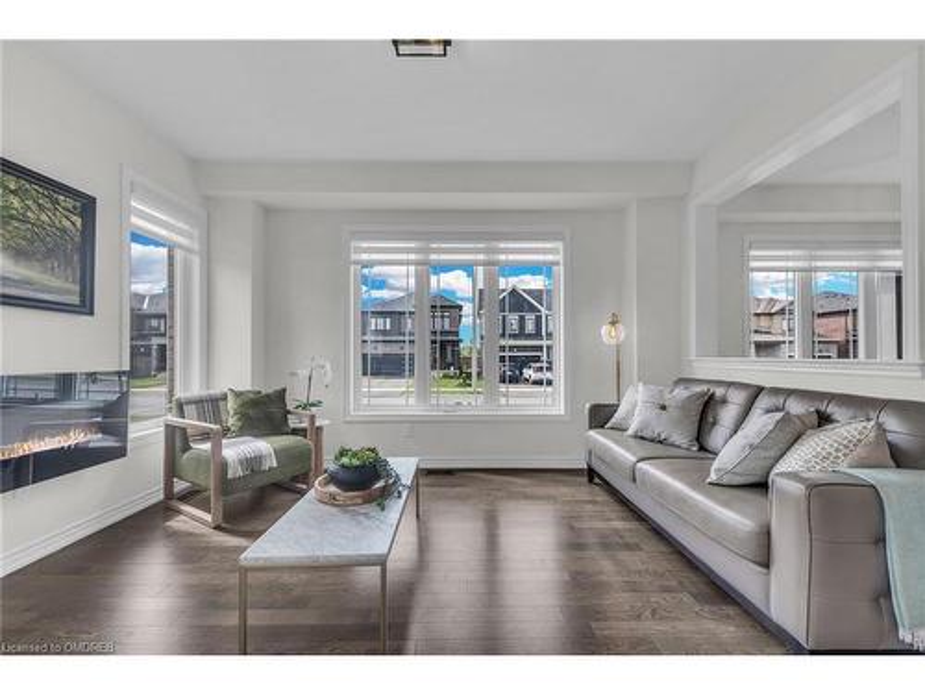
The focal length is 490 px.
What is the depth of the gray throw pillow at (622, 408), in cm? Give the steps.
Endpoints: (637, 384), (610, 429)
Actual size ≈ 41.8 cm
Size in pixels = √((637 - 610)² + (429 - 384)²) = 52 px
Distance from the camera = focal length × actual size / size in pixels = 490 × 41.8 / 52 = 393.9 cm
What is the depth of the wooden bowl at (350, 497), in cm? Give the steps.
Endpoints: (313, 487), (387, 492)
Actual size ≈ 34.7 cm
Size in pixels = √((387 - 313)² + (492 - 487)²) = 74 px
Distance from the camera = focal length × actual size / size in pixels = 490 × 34.7 / 74 = 229.8 cm
